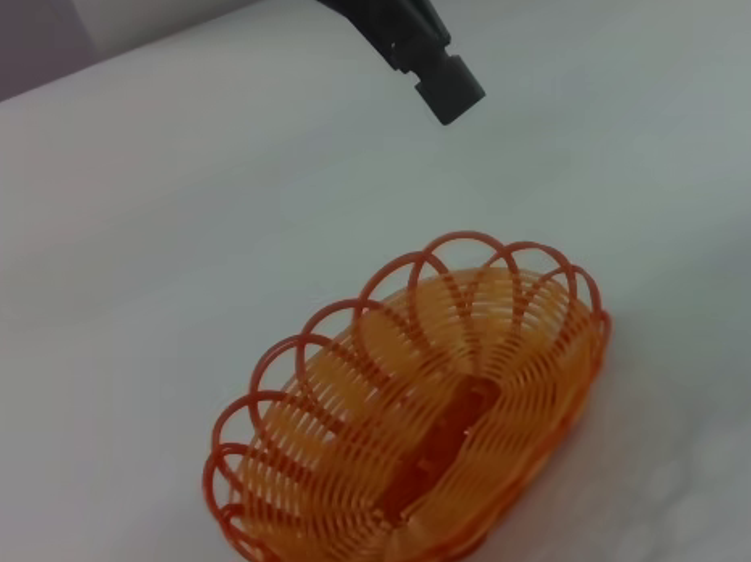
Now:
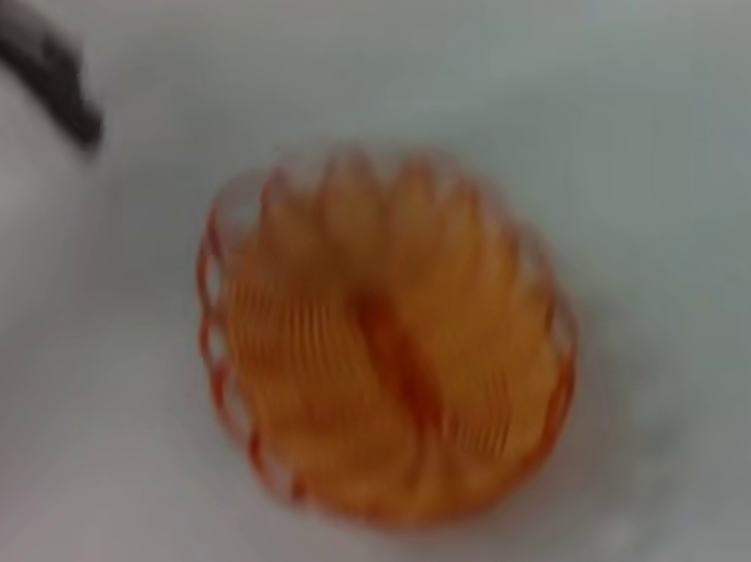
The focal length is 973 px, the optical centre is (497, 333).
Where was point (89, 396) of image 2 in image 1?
[181, 501]
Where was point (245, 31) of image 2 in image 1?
[363, 193]
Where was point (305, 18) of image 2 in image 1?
[418, 181]
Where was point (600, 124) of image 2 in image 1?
[702, 258]
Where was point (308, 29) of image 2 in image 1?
[421, 190]
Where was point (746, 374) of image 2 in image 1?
out of view
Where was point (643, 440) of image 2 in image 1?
out of view
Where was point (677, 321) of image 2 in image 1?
out of view
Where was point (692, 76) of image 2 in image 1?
out of view
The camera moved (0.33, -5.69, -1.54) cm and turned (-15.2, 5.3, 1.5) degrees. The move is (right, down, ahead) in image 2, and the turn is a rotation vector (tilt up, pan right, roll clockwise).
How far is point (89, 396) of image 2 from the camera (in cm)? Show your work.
In image 1: (181, 501)
Lens distortion: small
With the camera's turn undone = (181, 501) rotated by (15.2, -5.3, -1.5) degrees = (83, 252)
Disparity in y = 252 - 396 = -144 px
Pixels from centre = 252 - 333 = -81 px
Depth = (focal length · move down - pixels from centre · move ahead) / disparity = (973 · (-5.69) - (-81) · (-1.54)) / (-144) = (-5536.37 - 124.74) / (-144) = -5661.11 / (-144) = 39.3 cm
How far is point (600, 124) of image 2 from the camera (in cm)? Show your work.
In image 1: (702, 258)
Lens distortion: small
With the camera's turn undone = (702, 258) rotated by (15.2, -5.3, -1.5) degrees = (613, -15)
Disparity in y = -15 - 124 = -139 px
Pixels from centre = -15 - 333 = -348 px
Depth = (focal length · move down - pixels from centre · move ahead) / disparity = (973 · (-5.69) - (-348) · (-1.54)) / (-139) = (-5536.37 - 535.92) / (-139) = -6072.29 / (-139) = 43.7 cm
